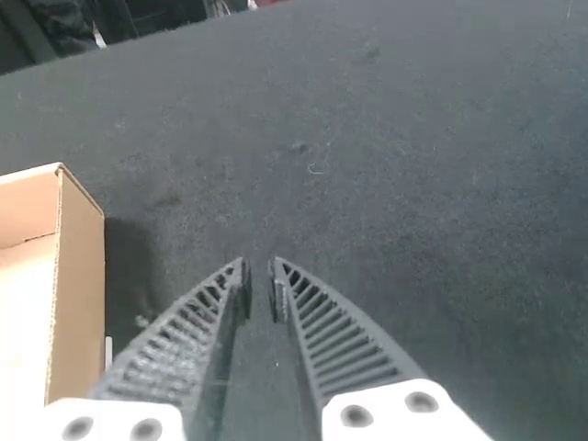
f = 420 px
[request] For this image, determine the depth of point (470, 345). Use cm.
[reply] Around 19.8 centimetres.
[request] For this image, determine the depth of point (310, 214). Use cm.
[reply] Around 25.1 centimetres.
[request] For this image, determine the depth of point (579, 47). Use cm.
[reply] Around 29.8 centimetres.
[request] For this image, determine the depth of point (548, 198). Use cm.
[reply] Around 23.5 centimetres.
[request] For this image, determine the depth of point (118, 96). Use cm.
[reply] Around 34.0 centimetres.
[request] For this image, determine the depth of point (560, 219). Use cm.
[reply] Around 22.8 centimetres.
